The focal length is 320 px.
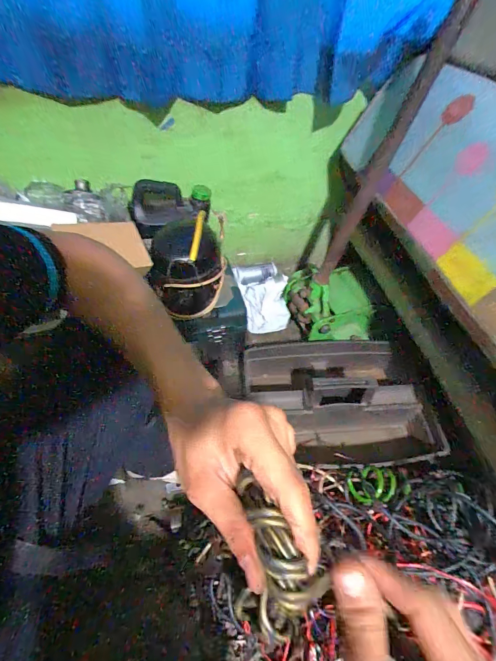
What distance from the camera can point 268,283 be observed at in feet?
3.094

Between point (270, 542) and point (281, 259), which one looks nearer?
point (270, 542)

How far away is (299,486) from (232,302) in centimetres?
62.2

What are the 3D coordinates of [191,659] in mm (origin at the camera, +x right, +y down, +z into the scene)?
(-94, 544, 531)

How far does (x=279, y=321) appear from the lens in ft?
3.002

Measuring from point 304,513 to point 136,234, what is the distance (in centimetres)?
53.5

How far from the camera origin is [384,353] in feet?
2.656

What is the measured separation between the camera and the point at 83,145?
2.542 feet

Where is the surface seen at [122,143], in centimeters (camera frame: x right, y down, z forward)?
(-30.0, -44.7, 77.0)

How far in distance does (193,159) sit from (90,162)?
260 millimetres

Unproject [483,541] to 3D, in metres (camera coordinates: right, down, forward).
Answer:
(0.362, 0.326, 0.495)

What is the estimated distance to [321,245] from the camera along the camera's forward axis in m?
1.011

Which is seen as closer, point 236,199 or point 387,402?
point 387,402

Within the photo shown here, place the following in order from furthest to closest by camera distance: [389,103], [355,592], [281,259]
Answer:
[281,259], [389,103], [355,592]

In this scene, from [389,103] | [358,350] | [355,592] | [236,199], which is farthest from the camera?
[236,199]

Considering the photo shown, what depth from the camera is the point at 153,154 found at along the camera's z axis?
78.7 cm

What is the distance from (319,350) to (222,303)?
11.23 inches

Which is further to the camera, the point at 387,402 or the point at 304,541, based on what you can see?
the point at 387,402

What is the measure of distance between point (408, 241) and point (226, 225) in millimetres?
505

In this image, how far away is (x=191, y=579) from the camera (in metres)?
0.583

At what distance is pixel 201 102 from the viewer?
697 millimetres

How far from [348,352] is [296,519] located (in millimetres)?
715

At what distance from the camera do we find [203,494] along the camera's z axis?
0.601 feet
